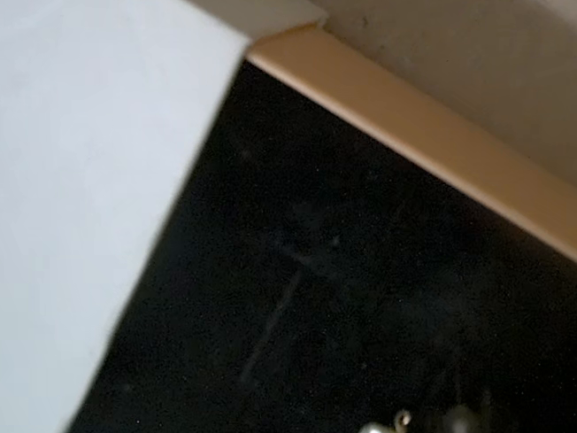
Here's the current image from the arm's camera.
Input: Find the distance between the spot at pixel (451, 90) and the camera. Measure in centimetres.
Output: approximately 10.5 cm
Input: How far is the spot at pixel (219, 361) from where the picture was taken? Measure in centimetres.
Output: approximately 11.6 cm
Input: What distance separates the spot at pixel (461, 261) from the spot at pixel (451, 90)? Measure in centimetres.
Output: approximately 3.1 cm
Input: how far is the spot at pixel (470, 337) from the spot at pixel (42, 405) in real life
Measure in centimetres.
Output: approximately 6.6 cm
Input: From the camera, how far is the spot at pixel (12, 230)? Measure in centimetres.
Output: approximately 9.9 cm
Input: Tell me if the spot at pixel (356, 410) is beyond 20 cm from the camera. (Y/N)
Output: N
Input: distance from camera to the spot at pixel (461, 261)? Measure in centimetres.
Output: approximately 9.4 cm
